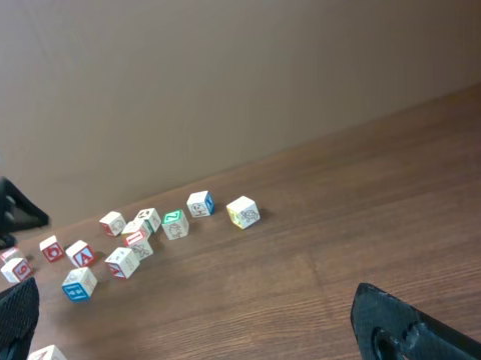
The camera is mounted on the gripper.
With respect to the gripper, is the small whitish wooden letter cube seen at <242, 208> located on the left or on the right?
For alignment with the small whitish wooden letter cube seen at <242, 208>, the direction of travel is right.
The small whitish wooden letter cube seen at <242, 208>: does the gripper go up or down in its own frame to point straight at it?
To aim directly at the small whitish wooden letter cube seen at <242, 208>, the end effector must shift, in its own frame, down.
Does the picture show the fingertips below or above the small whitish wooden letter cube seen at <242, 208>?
The fingertips appear below the small whitish wooden letter cube seen at <242, 208> in the picture.
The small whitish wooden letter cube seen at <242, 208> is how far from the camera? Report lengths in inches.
Measured from the camera, the small whitish wooden letter cube seen at <242, 208> is 17 in away.
